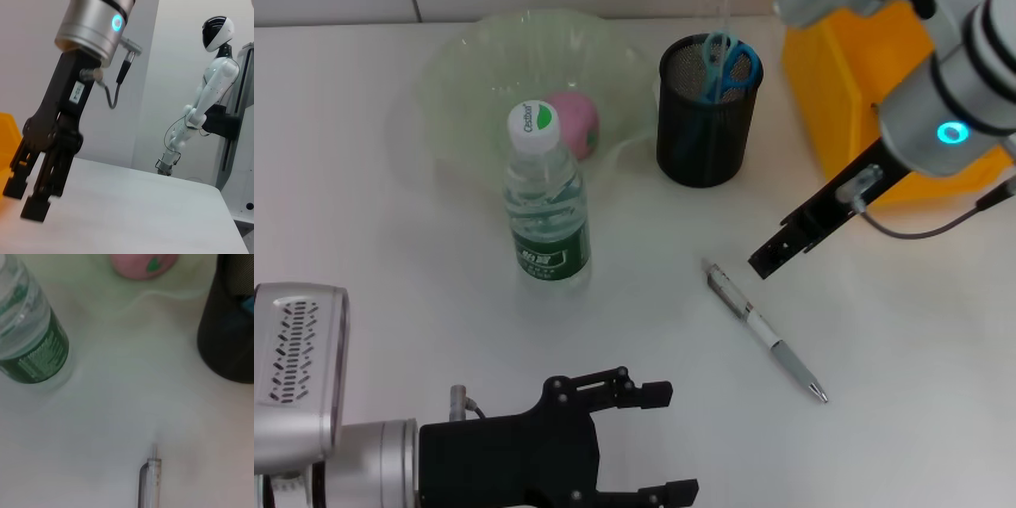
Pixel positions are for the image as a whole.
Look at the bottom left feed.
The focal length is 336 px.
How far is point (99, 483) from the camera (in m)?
0.263
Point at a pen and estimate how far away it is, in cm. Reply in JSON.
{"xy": [149, 482], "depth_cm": 25.3}
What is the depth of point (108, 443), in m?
0.273
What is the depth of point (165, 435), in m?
0.270
